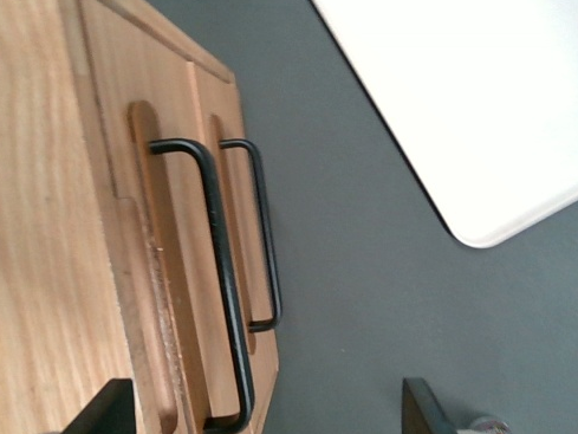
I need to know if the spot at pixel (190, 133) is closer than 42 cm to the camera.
Yes.
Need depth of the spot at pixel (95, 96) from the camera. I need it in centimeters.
The spot at pixel (95, 96) appears at a camera distance of 20 cm.
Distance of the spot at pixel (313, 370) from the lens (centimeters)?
In this image, the depth of the spot at pixel (313, 370) is roughly 54 cm.
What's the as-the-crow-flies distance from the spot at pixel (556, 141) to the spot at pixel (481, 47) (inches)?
The distance of the spot at pixel (556, 141) from the spot at pixel (481, 47) is about 5 in.
